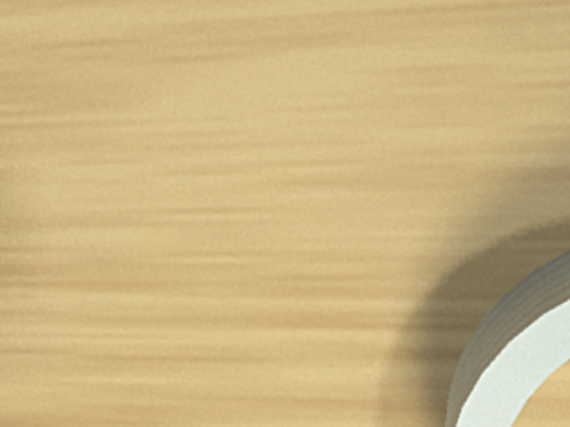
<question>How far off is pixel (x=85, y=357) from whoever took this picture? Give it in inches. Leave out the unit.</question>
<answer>9.1</answer>
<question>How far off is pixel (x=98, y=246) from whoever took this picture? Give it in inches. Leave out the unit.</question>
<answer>8.7</answer>
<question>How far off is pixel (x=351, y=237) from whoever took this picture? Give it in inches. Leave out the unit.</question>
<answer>8.4</answer>
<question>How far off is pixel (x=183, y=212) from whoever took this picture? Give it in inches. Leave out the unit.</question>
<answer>8.5</answer>
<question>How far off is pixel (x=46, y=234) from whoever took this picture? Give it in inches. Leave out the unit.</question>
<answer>8.8</answer>
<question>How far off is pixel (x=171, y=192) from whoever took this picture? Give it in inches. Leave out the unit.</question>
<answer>8.5</answer>
